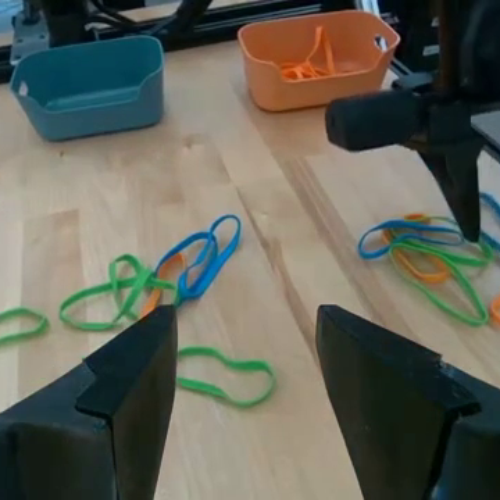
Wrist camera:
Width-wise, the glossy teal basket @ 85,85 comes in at 0.141m.
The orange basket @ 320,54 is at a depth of 0.517m.
